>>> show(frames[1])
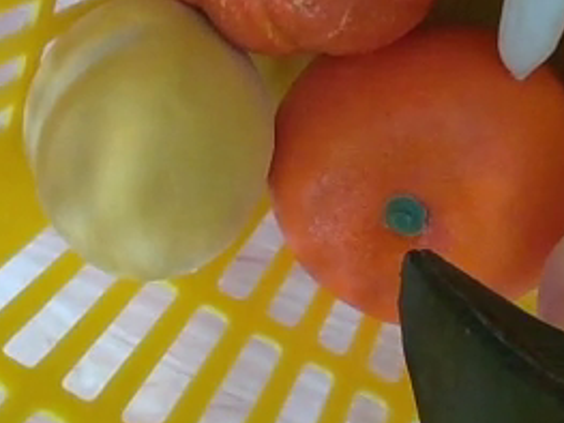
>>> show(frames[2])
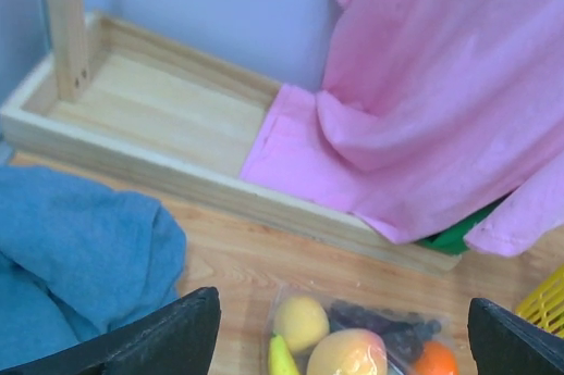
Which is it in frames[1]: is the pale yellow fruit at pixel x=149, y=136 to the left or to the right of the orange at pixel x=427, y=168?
Left
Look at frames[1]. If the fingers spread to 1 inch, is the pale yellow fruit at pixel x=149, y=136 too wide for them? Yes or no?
Yes
